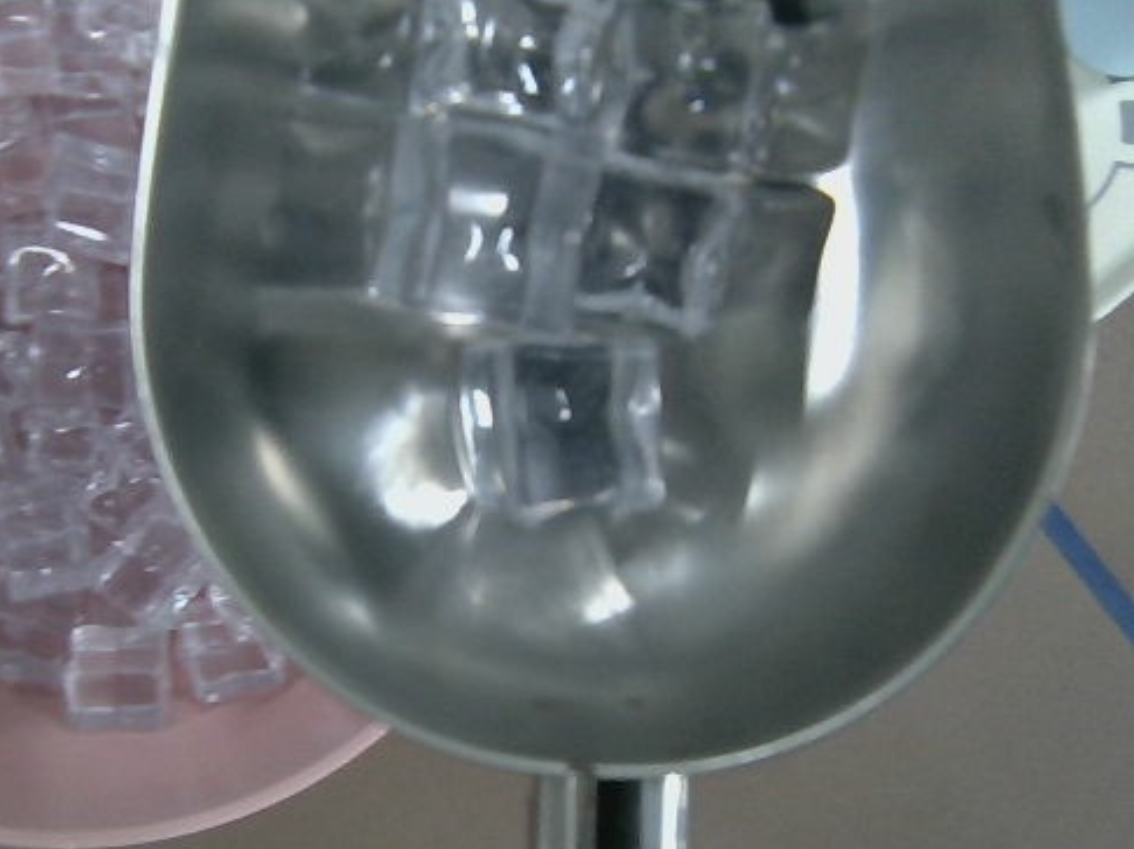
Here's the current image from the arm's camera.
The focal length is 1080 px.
the ice near <117, 675>_width (meters) = 0.025
the ice near <117, 675> depth estimate (meters) = 0.272
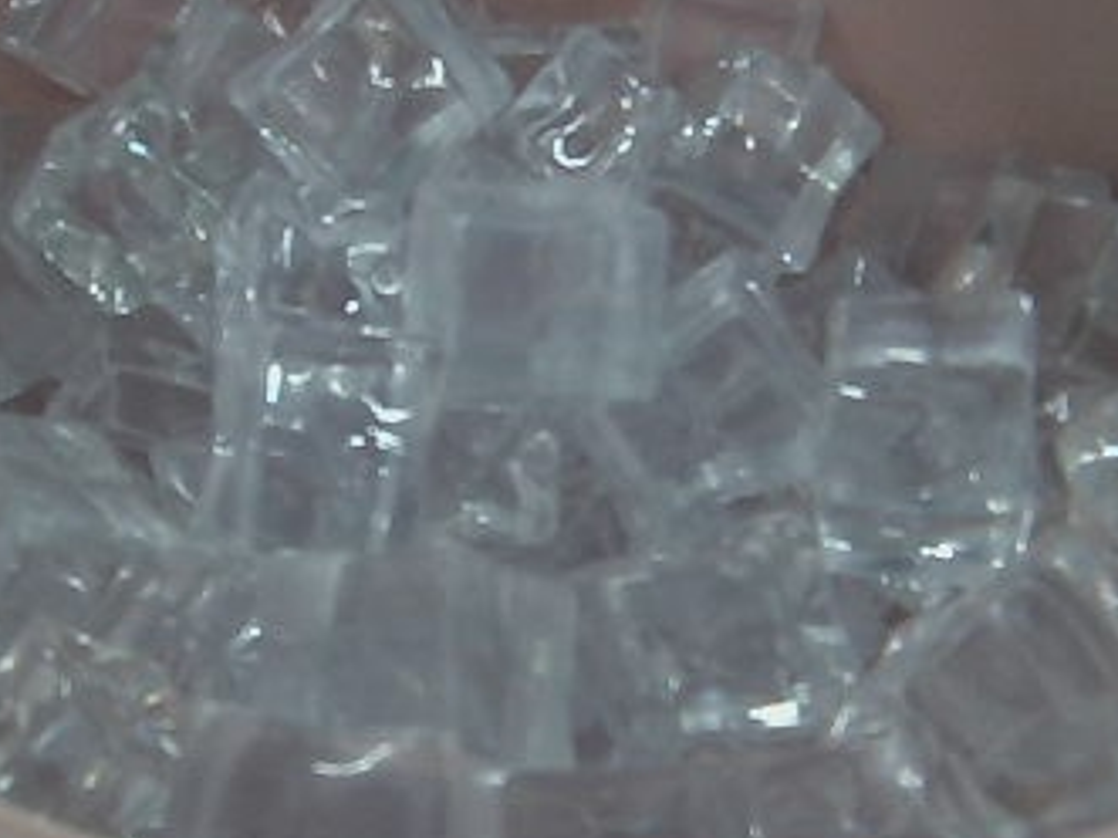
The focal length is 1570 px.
the ice near <535, 285> depth estimate (meters) = 0.173
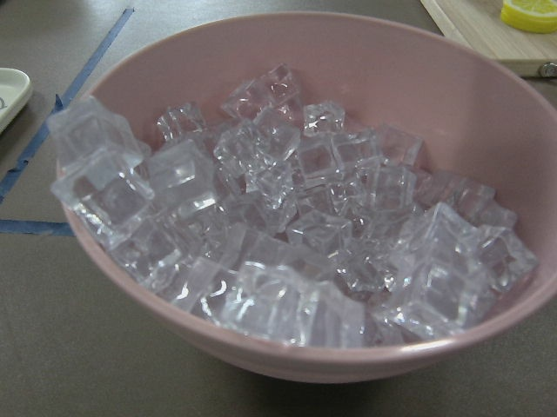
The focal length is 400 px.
the ice near <103, 190> depth estimate (meters) = 0.131
